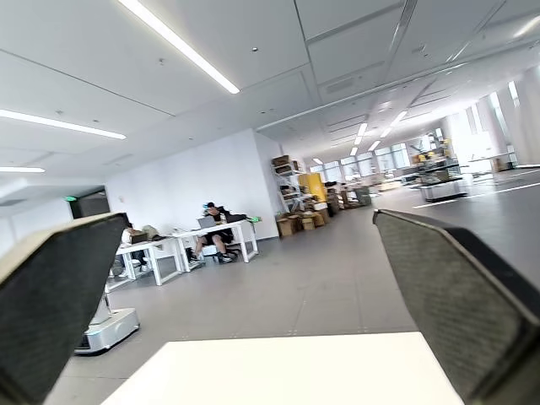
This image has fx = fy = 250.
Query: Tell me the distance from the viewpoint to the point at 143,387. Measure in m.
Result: 0.505 meters
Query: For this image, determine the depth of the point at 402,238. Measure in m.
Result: 0.075 meters
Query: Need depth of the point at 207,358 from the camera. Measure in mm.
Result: 555 millimeters
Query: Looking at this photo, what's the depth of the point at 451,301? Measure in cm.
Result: 5.6 centimeters
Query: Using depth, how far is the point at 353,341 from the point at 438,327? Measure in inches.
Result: 19.3 inches
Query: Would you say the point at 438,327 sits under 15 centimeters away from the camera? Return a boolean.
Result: true
